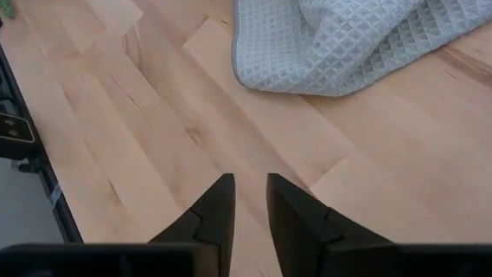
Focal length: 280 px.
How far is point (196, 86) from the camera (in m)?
0.267
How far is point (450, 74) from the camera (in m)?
0.190
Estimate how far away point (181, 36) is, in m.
0.293
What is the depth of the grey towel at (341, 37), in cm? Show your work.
Real size ≈ 16.8 cm
Edges: (234, 37), (455, 37)
Apparent size = 455 − 234 = 221 px
Distance = focal length × real size / apparent size = 280 × 16.8 / 221 = 21.3 cm
